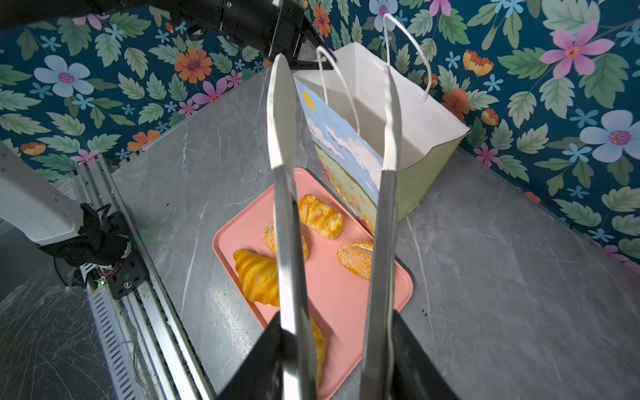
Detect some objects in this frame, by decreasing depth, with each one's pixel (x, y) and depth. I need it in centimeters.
- yellow croissant: [317, 214]; 47.8 cm
- pink tray: [338, 297]; 45.1 cm
- yellow croissant: [257, 274]; 43.4 cm
- sesame bread roll: [356, 256]; 43.0 cm

